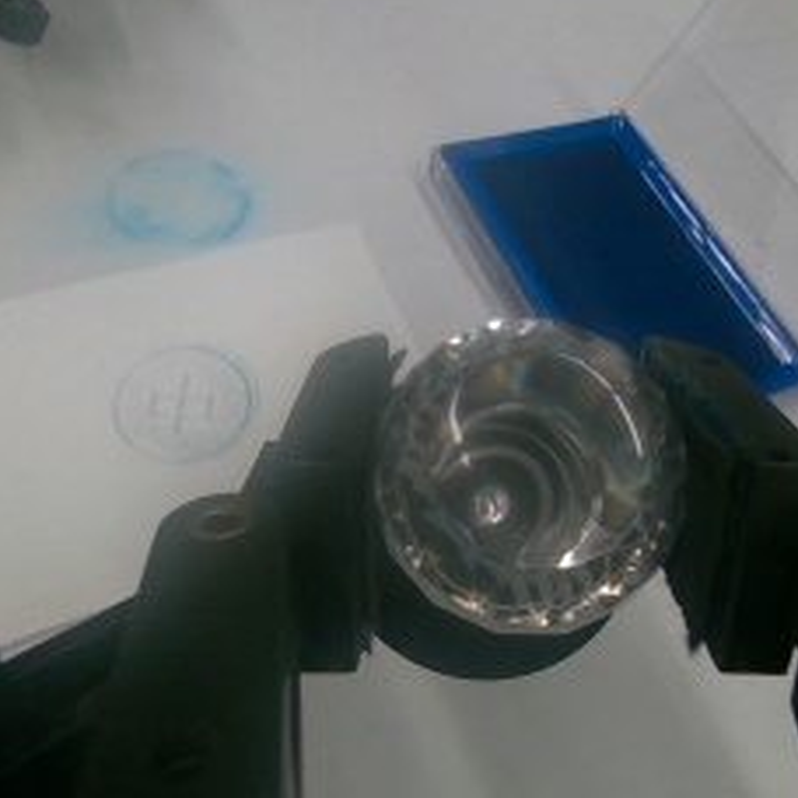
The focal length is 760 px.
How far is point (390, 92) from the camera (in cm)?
31.7
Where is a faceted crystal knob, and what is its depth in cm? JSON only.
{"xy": [530, 453], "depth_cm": 8.7}
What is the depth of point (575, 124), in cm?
30.4
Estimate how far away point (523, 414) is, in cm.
8.8
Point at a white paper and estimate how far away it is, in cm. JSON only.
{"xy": [92, 400], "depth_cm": 22.3}
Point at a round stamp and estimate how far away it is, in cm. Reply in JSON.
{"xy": [183, 393], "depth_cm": 22.9}
